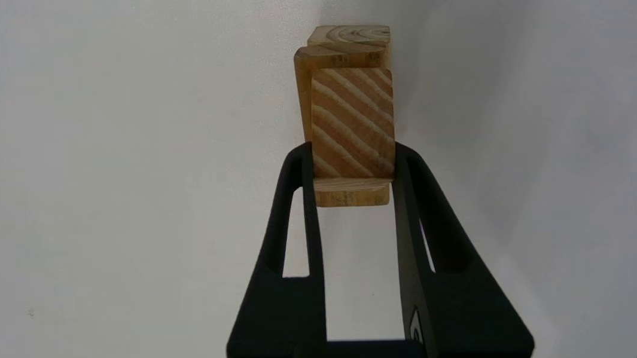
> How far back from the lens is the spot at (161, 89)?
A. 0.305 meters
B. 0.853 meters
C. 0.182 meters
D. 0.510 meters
C
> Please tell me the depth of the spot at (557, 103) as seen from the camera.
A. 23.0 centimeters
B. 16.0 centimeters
B
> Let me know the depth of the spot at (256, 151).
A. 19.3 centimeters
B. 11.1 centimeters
A
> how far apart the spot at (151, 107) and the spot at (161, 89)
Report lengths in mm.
12 millimeters
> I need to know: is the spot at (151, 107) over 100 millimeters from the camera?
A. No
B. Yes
B
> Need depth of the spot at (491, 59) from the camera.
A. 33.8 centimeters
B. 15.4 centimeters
B
